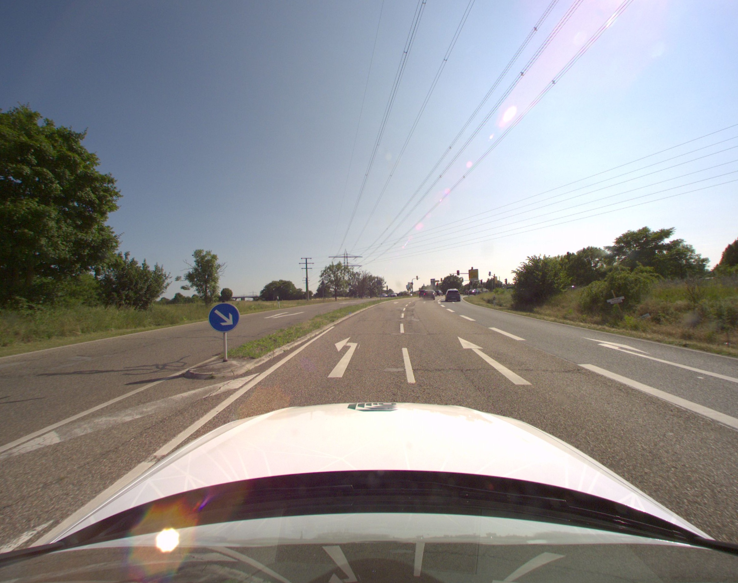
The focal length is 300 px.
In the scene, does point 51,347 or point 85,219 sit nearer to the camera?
point 51,347

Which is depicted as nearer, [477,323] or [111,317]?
[477,323]

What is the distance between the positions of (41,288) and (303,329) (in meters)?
11.3

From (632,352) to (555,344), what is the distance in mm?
1555

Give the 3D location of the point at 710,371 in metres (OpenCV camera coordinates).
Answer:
(6.08, 1.41, 5.31)

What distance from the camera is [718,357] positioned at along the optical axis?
249 inches

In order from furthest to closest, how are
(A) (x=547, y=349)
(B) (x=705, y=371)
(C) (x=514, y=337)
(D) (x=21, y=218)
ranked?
1. (D) (x=21, y=218)
2. (C) (x=514, y=337)
3. (A) (x=547, y=349)
4. (B) (x=705, y=371)

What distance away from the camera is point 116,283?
16671mm

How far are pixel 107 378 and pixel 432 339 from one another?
7756 mm

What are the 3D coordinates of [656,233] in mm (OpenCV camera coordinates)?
(44636, -8944, 46170)

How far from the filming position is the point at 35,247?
11.0 metres

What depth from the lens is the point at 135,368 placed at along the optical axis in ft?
20.5

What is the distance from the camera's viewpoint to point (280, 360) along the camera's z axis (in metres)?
6.67

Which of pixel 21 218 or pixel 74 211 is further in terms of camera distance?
pixel 74 211

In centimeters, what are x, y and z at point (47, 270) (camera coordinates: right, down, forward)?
(-1417, -91, 1308)

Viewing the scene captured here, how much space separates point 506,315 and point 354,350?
12.5m

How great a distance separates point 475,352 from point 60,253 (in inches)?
607

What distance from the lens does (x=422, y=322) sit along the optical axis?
14.1m

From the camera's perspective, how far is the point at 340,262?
180 ft

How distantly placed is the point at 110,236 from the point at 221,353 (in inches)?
451

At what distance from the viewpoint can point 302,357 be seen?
6.96 metres

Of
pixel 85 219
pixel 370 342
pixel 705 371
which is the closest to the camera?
pixel 705 371

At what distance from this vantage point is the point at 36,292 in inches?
479
